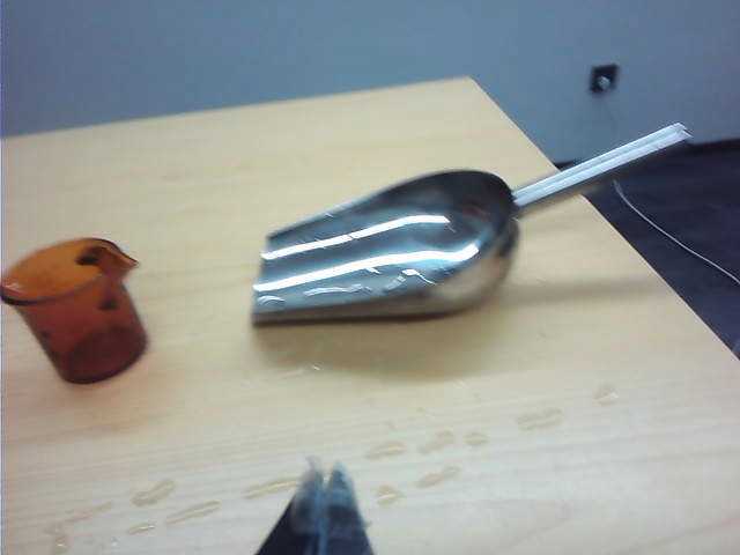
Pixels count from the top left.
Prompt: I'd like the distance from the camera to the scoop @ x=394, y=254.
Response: The scoop @ x=394, y=254 sits about 335 millimetres away.

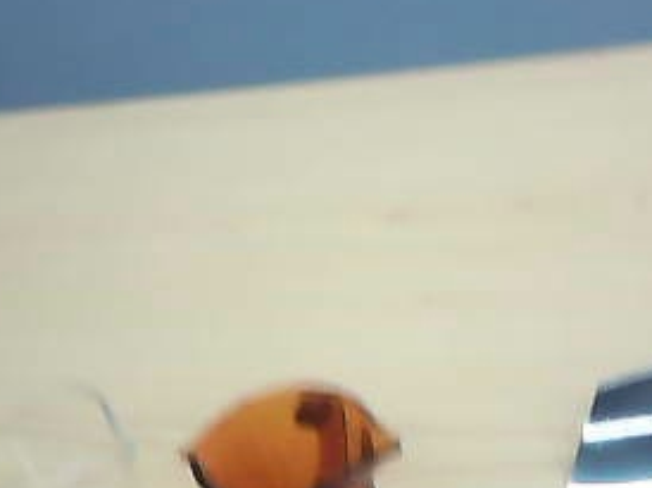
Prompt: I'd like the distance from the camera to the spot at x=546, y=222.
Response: The spot at x=546, y=222 sits about 541 millimetres away.

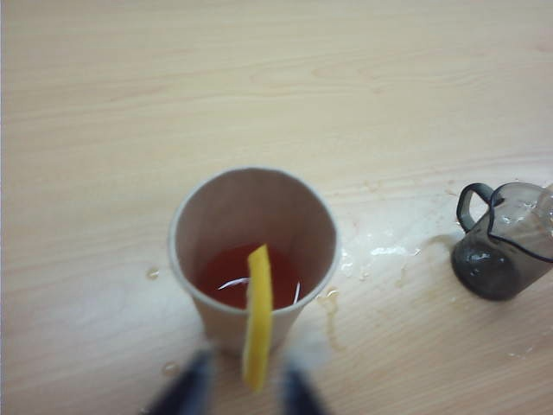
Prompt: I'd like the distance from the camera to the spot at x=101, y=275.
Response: The spot at x=101, y=275 sits about 247 millimetres away.

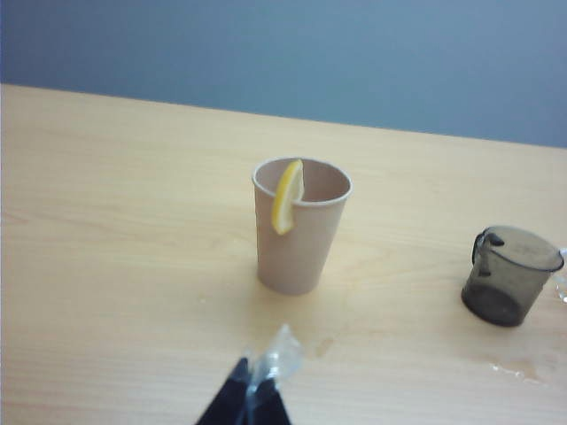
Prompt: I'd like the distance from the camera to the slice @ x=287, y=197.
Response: The slice @ x=287, y=197 sits about 247 millimetres away.

